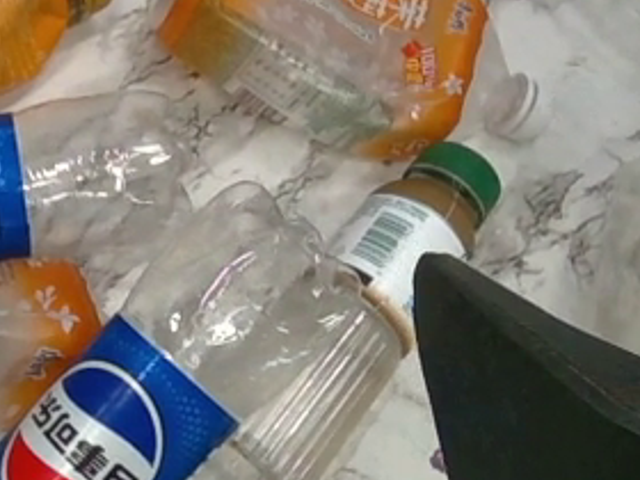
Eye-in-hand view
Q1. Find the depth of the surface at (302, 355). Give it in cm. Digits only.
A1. 33.8

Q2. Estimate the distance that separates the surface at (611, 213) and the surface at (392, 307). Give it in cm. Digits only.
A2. 15.6

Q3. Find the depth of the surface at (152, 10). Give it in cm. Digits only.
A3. 41.9

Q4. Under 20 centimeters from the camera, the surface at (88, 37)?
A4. no

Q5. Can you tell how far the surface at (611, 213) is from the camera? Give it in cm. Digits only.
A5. 45.7

